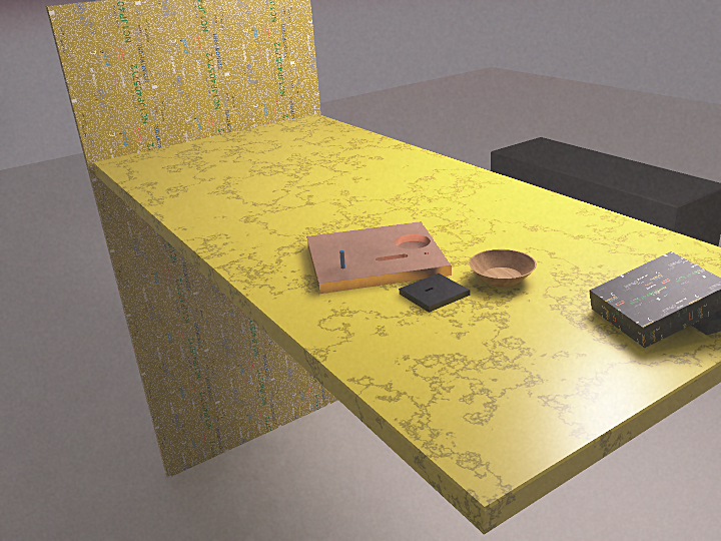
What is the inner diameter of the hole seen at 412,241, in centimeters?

5

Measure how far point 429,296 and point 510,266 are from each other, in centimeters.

14

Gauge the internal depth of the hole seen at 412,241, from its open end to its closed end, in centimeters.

1

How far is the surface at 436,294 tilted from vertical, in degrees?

89

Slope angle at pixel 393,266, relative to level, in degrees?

0

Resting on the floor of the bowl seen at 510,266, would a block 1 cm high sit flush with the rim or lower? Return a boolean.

true

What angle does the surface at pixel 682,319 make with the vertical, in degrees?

0

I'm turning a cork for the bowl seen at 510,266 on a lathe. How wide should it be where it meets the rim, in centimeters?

8

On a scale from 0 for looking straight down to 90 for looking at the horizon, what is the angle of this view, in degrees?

63

